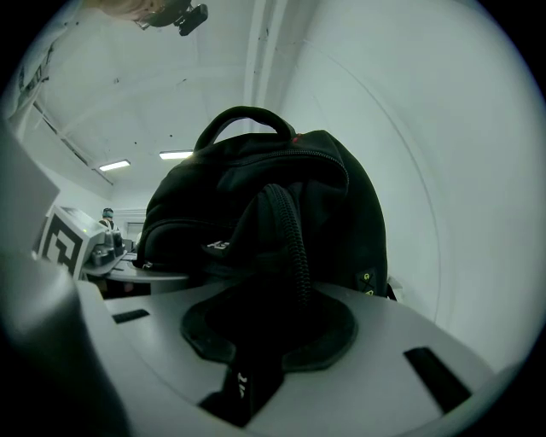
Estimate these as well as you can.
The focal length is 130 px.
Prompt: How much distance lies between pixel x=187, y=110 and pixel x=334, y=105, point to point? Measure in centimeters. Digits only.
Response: 256.4

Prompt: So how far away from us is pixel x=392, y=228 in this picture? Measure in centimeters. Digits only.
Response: 31.5

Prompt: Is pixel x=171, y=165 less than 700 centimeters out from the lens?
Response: yes

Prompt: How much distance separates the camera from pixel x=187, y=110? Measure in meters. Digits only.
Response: 1.670

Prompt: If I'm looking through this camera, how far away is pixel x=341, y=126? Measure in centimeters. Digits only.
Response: 49.9

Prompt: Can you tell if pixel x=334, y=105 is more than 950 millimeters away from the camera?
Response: no

